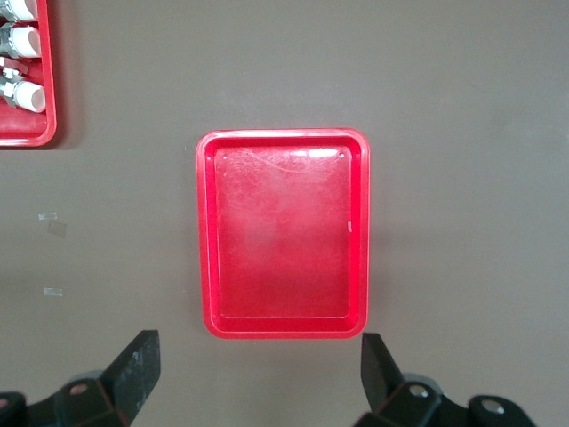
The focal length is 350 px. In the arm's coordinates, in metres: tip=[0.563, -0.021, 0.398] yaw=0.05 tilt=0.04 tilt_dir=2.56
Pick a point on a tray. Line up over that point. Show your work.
Tray: pixel (280, 240)
Where the gripper would land: (286, 229)
Error right in the picture: about -0.010 m
Error up in the picture: about -0.019 m
Picture right, in the arm's axes = (cos(yaw), sin(yaw)) = (cos(0.05), sin(0.05)) = (0.999, 0.050)
Picture up, in the arm's axes = (-sin(yaw), cos(yaw)) = (-0.050, 0.999)
Move = error right * picture right + error up * picture up = -0.010 * (0.999, 0.050) + (-0.019) * (-0.050, 0.999) = (-0.009, -0.019) m
New position = tip + move = (0.563, -0.021) + (-0.009, -0.019) = (0.554, -0.040) m
Distance to move = sqrt((-0.009)^2 + (-0.019)^2) = 0.021 m
Lined up before the move (within 0.02 m)? 0.021 >= 0.02, so no
